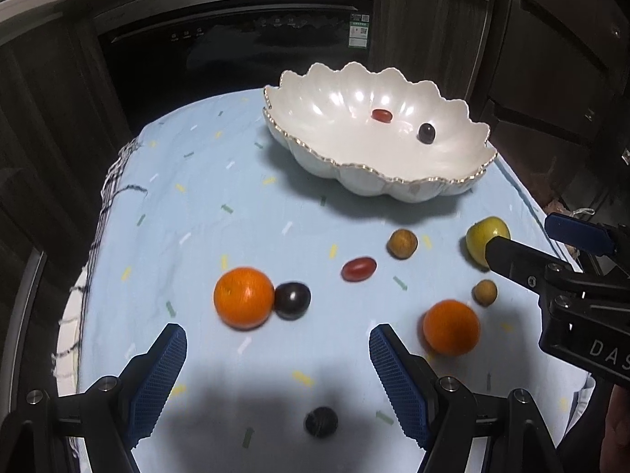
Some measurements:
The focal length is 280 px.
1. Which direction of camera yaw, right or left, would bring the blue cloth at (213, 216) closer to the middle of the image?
Left
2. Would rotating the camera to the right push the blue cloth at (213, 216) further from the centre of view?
Yes
